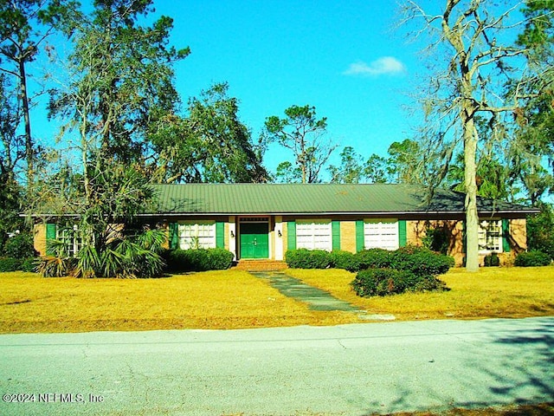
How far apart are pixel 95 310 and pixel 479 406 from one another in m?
8.67

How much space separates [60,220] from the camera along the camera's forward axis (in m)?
21.5

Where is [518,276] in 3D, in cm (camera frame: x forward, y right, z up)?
(2156, 934, -262)

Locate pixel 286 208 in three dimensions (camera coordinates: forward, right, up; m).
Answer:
(27.73, 0.49, -0.02)

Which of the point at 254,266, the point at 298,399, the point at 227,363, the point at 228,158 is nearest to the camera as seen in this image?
the point at 298,399

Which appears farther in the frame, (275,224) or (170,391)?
(275,224)

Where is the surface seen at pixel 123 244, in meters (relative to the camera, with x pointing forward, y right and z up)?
(20.95, -5.76, -1.38)

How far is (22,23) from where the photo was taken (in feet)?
118

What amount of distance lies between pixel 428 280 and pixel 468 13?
1314 centimetres

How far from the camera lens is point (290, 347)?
809cm

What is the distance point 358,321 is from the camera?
1079 cm

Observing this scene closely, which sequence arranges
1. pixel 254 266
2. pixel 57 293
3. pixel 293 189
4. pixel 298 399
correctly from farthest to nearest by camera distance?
pixel 293 189, pixel 254 266, pixel 57 293, pixel 298 399

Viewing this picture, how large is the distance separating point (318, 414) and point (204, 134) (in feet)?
111

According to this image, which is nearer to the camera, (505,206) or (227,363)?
(227,363)

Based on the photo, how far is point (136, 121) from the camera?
121 feet

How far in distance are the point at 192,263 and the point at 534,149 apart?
16.2 meters

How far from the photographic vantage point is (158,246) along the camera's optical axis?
21.4 meters

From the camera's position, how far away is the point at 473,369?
6801 millimetres

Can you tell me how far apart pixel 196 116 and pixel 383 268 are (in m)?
25.6

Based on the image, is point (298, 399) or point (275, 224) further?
point (275, 224)

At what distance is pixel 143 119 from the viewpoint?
37281mm

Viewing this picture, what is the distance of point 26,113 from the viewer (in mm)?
36438

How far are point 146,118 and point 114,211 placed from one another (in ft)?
57.8
